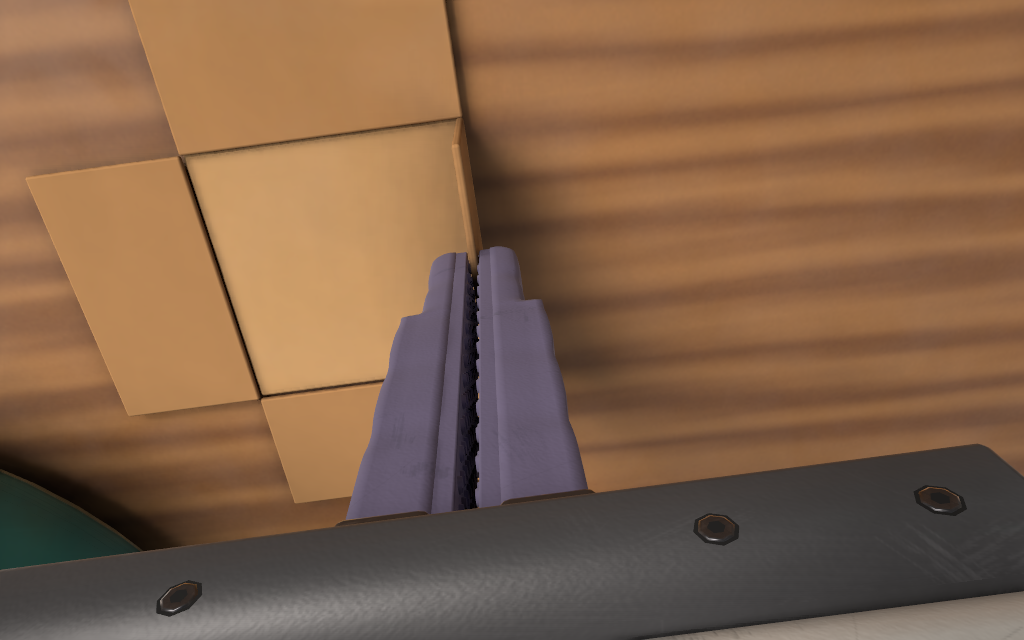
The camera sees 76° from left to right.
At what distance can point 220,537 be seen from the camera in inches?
12.11

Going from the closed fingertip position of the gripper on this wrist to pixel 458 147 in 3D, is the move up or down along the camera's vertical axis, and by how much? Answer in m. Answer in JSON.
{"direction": "up", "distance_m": 0.037}

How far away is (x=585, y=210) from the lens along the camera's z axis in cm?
25.1

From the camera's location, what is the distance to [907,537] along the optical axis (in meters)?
0.067

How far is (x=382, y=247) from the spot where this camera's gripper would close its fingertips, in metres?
0.060

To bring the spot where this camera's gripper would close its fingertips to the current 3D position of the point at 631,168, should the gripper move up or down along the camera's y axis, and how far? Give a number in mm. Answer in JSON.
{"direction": "up", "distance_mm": 46}

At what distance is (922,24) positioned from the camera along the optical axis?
229 millimetres

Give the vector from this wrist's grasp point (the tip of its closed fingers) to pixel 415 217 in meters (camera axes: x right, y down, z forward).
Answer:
(-0.025, -0.027, 0.038)

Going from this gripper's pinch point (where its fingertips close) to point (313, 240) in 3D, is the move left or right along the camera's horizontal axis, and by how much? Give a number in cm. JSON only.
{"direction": "left", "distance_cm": 6.4}

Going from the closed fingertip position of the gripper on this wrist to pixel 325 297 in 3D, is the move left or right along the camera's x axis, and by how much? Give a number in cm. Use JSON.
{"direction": "left", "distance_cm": 6.2}

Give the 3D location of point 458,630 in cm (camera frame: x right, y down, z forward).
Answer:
(-0.5, 3.0, 6.3)

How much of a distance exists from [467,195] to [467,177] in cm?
1.6

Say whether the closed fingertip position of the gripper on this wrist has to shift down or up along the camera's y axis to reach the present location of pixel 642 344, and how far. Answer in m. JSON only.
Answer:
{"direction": "down", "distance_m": 0.021}

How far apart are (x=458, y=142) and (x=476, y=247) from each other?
3.1 cm

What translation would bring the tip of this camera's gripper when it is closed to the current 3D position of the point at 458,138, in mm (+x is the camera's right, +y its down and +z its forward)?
(-5, -42, -17)

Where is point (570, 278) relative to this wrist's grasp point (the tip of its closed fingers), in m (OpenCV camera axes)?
(0.034, -0.006, 0.054)

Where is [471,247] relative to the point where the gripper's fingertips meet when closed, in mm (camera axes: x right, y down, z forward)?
(-1, -11, -14)

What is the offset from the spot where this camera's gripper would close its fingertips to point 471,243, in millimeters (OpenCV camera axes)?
(-1, -12, -14)

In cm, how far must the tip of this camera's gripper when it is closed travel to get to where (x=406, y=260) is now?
5.5

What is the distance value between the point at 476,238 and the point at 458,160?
0.030 meters
